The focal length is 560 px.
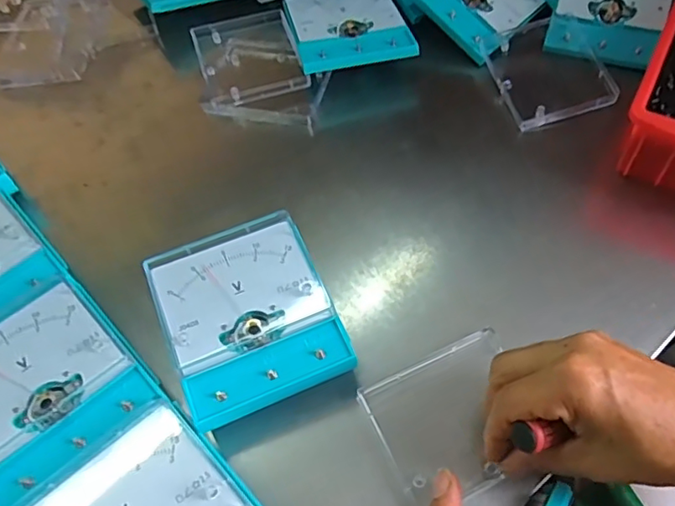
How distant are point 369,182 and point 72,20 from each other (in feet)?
1.039

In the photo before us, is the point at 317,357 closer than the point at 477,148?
Yes

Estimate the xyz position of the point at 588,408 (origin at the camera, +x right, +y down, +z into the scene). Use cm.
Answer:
(11.1, 6.9, 23.2)

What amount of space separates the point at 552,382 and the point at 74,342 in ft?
0.891

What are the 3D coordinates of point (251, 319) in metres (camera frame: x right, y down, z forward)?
(-0.051, 0.041, 0.336)

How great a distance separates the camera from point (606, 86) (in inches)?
18.00

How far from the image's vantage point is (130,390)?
320 millimetres

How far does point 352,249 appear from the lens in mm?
402

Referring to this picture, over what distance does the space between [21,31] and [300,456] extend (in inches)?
18.70

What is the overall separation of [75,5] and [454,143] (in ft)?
1.184

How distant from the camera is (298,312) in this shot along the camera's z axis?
0.339 metres

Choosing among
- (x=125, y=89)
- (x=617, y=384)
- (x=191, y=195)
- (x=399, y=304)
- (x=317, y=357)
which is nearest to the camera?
(x=617, y=384)

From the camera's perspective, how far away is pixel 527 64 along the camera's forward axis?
492mm

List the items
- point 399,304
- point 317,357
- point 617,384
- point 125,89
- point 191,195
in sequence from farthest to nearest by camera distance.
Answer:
point 125,89 > point 191,195 > point 399,304 > point 317,357 > point 617,384

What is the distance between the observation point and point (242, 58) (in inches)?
20.80

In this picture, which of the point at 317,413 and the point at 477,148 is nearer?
the point at 317,413

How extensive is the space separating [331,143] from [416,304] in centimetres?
17.3

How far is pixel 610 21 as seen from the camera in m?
0.487

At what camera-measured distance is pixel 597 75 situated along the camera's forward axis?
0.463 m

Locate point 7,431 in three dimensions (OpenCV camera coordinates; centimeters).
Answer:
(-18.0, 9.9, 31.2)

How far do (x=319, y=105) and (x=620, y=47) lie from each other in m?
0.264

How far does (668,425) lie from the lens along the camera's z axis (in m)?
0.223

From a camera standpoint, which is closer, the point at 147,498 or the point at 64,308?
the point at 147,498
